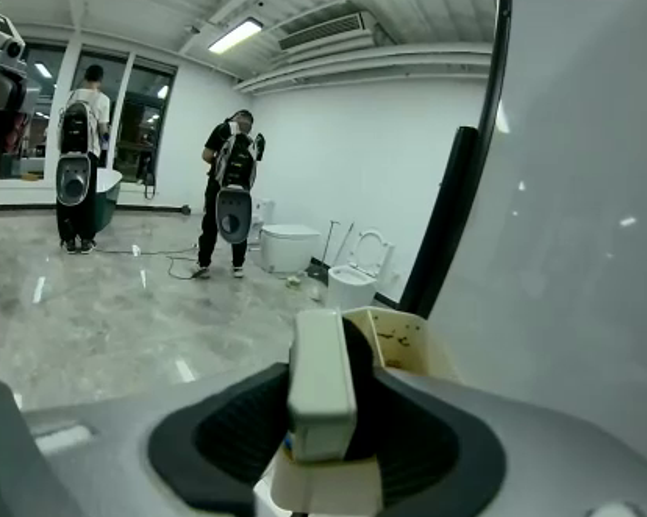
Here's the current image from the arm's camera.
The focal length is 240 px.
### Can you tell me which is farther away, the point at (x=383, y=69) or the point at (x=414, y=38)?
The point at (x=383, y=69)

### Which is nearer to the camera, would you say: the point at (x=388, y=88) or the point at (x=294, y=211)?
The point at (x=388, y=88)

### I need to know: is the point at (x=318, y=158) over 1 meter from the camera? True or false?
True

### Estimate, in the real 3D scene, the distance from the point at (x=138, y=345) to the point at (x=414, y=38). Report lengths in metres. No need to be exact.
3.6 meters

